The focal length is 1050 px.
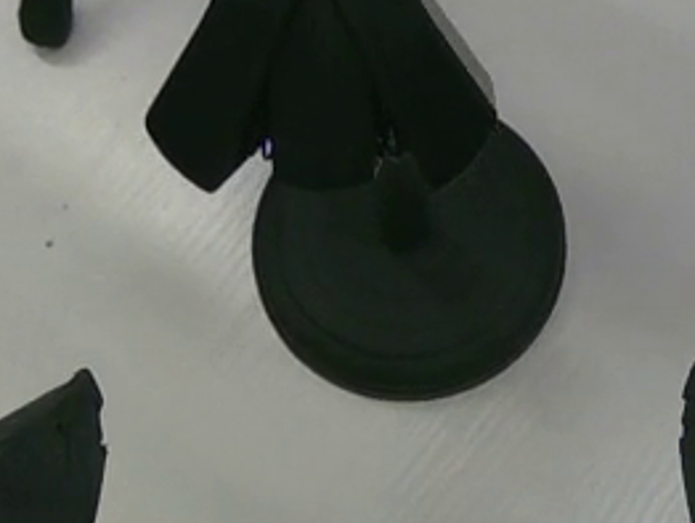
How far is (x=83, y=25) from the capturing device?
0.41 m

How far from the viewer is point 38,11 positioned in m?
0.40

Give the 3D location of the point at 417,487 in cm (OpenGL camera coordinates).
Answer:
(2.4, -7.6, -34.8)

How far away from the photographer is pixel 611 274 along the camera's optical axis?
36.0cm

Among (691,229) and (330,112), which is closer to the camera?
(330,112)

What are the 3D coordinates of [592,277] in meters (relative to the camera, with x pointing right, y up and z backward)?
(0.086, -0.006, -0.360)

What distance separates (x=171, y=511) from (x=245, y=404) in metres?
0.04

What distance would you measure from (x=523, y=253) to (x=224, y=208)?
0.11 m

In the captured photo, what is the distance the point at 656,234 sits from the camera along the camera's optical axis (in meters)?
0.36

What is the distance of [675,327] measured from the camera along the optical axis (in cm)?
35.2

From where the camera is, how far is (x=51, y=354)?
1.236 ft

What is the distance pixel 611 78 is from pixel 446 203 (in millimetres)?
82

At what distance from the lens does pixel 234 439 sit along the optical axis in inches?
14.17

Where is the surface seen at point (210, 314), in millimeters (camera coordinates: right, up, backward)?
(-48, -19, -374)

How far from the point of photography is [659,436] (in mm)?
342

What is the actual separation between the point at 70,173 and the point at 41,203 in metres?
0.01

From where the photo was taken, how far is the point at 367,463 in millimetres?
352

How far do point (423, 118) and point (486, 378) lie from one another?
0.21m

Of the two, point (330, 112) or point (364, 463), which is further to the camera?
point (364, 463)

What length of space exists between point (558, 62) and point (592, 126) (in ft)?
0.09
